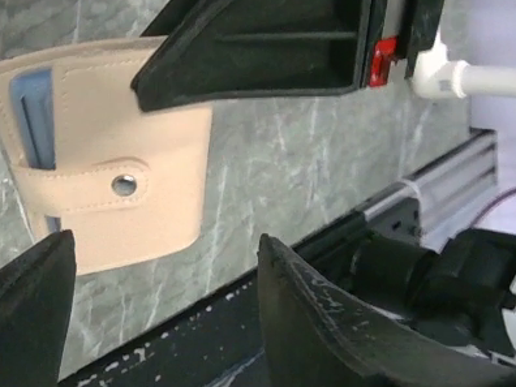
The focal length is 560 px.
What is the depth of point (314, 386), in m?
0.08
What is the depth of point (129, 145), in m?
0.22
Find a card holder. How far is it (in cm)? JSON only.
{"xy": [111, 185], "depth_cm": 22.3}
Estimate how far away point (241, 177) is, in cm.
40.9
